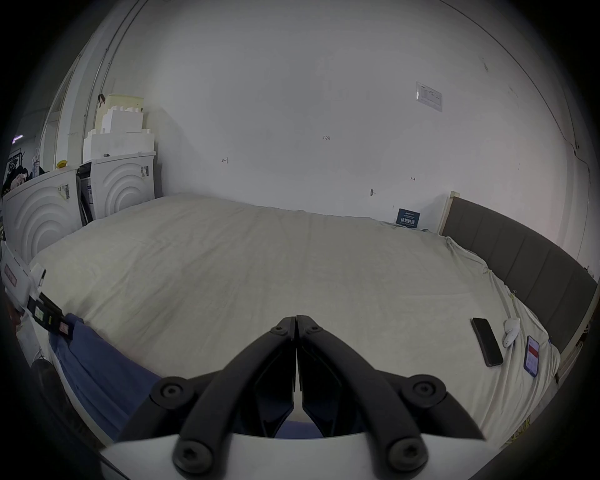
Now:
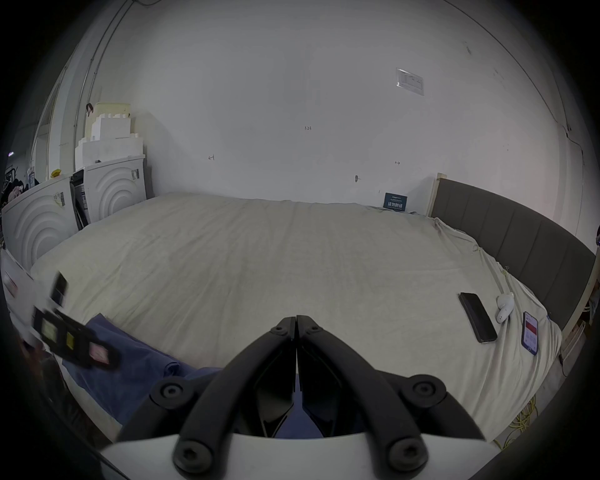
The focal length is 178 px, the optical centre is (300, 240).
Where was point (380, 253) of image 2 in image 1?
[399, 275]
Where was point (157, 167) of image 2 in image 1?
[168, 166]
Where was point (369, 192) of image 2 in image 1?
[383, 207]
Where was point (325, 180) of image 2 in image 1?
[340, 192]
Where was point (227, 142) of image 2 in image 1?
[242, 146]
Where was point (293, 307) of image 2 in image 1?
hidden
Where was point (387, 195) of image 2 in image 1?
[401, 211]
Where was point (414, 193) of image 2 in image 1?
[427, 210]
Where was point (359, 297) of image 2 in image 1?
[382, 322]
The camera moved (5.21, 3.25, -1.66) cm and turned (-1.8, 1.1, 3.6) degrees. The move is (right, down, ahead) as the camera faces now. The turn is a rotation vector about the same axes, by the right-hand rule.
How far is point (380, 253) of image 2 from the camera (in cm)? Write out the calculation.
Same point in image 1: (399, 275)
Lens distortion: too large to triangulate
Estimated depth ≈ 51.3 cm
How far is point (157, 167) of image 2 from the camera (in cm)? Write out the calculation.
Same point in image 1: (168, 166)
Lens distortion: too large to triangulate
Estimated depth ≈ 106.4 cm
